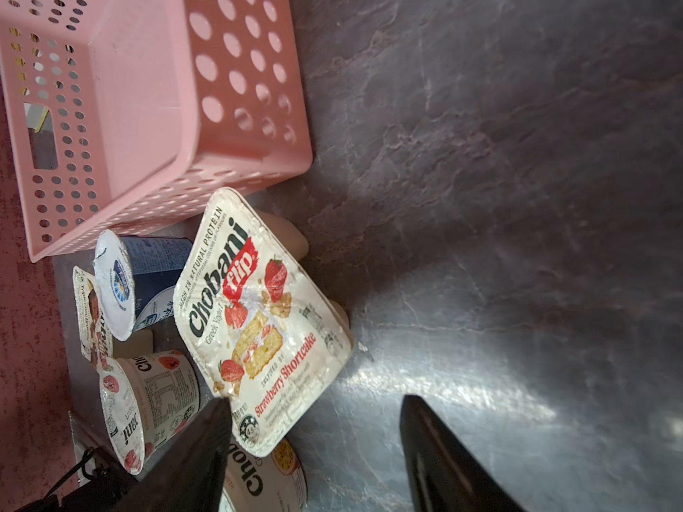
more remote of the spot at (x=1, y=55) and the spot at (x=212, y=446): The spot at (x=1, y=55)
the spot at (x=161, y=145) depth value: 0.248m
the spot at (x=66, y=88) depth: 0.294m
true distance the spot at (x=66, y=88) to the spot at (x=379, y=306): 0.419m
the spot at (x=630, y=328) distance from lens: 0.105m
the spot at (x=379, y=306)/the spot at (x=505, y=78) closer to camera: The spot at (x=505, y=78)
